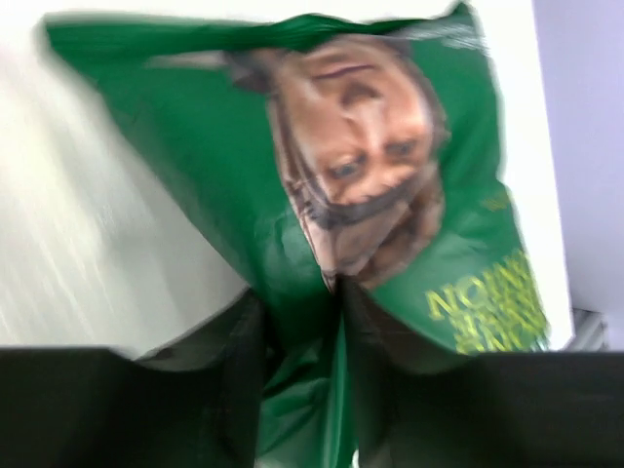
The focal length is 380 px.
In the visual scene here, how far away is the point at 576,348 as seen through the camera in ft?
1.371

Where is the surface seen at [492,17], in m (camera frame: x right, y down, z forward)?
(0.144, -0.177, 0.301)

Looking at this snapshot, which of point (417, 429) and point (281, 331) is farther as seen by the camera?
point (281, 331)

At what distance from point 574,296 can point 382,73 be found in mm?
465

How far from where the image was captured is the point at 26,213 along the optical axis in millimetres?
129

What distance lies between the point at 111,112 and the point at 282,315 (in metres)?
0.095

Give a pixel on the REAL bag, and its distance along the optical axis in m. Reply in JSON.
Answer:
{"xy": [370, 146], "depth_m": 0.132}

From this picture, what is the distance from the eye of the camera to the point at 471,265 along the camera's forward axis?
0.169 metres

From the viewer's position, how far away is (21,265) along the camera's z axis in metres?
0.129

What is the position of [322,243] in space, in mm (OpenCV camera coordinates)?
(3, 2, 126)

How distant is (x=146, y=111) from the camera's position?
13.0 centimetres

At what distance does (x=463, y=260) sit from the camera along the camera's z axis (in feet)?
0.550

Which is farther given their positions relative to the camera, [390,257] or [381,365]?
[390,257]

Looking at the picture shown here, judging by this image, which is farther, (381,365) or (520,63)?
(520,63)

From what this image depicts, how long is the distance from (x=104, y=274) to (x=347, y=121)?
0.107 m

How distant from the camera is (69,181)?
0.137 metres

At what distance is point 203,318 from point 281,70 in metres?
0.107

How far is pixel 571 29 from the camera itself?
374mm
